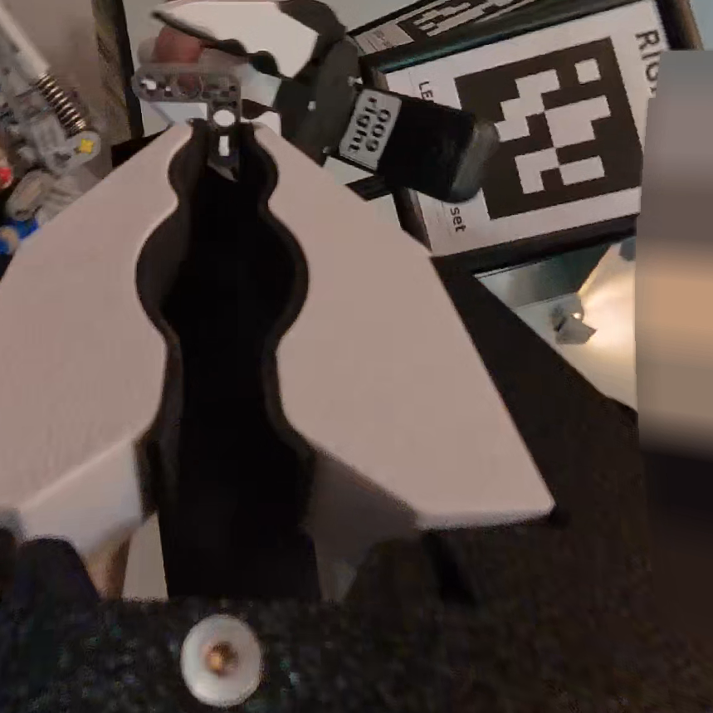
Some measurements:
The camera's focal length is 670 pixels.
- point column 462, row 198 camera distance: 331 mm
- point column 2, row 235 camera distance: 157 mm
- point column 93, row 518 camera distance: 69 mm
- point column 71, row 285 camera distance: 85 mm
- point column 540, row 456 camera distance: 79 mm
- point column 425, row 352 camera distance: 87 mm
